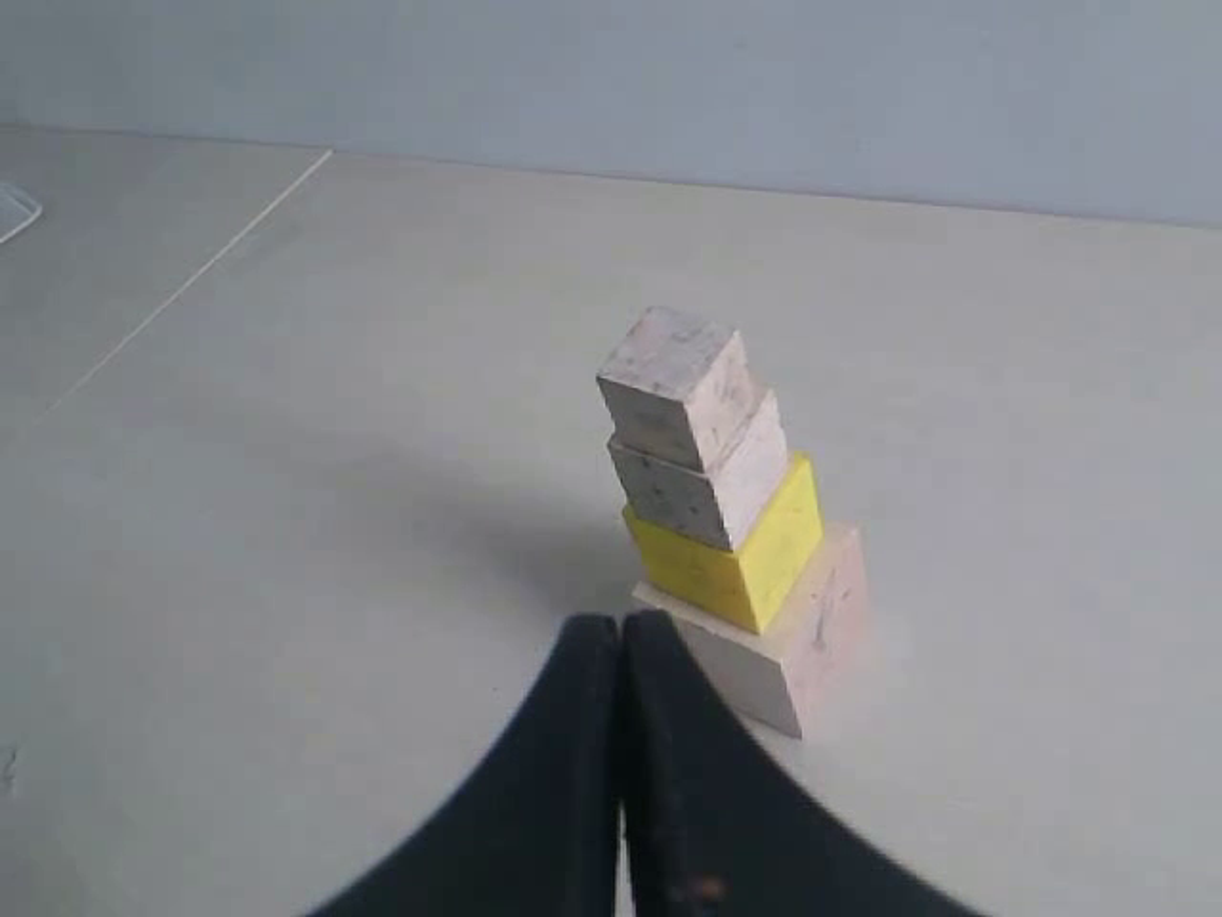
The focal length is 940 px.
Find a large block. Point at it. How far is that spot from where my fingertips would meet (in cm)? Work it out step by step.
Where the fingertips would meet: at (619, 686), depth ≈ 12.0 cm
Large block: at (745, 583), depth ≈ 38.5 cm
Forward = object depth - fingertip depth = 38.5 - 12.0 = 26.5 cm
Right of the fingertips ≈ 5.5 cm
Down from the fingertips ≈ 3.2 cm
Distance = sqrt(forward^2 + right^2 + down^2) = sqrt(26.5^2 + 5.5^2 + 3.2^2) = 27.3 cm
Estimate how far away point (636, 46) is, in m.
0.717
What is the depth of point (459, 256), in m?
0.826
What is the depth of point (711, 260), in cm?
72.3
